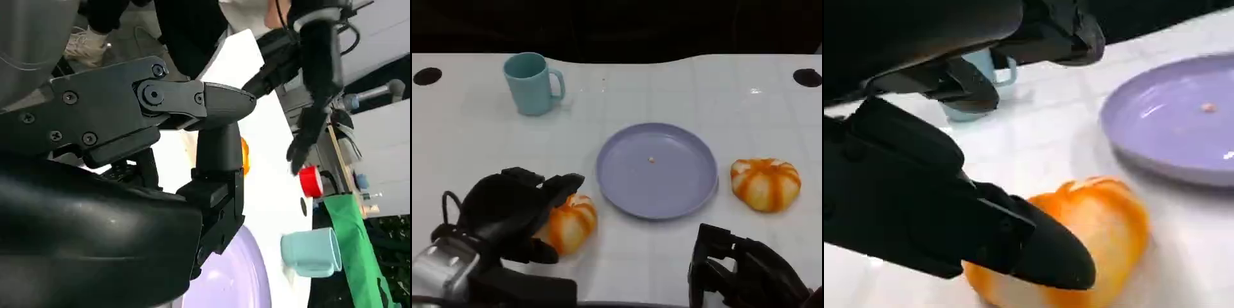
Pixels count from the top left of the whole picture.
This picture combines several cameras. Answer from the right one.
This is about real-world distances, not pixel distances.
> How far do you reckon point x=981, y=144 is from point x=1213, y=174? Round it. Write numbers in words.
Twenty-two centimetres.
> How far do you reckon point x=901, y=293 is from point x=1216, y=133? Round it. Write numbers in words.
Twenty-five centimetres.
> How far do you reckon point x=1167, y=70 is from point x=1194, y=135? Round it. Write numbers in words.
Ten centimetres.
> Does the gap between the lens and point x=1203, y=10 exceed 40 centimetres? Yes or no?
Yes.
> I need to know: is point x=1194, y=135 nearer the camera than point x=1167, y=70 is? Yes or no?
Yes.
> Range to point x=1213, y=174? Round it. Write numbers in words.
Twenty-two centimetres.
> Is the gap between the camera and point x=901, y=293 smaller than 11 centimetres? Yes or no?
No.
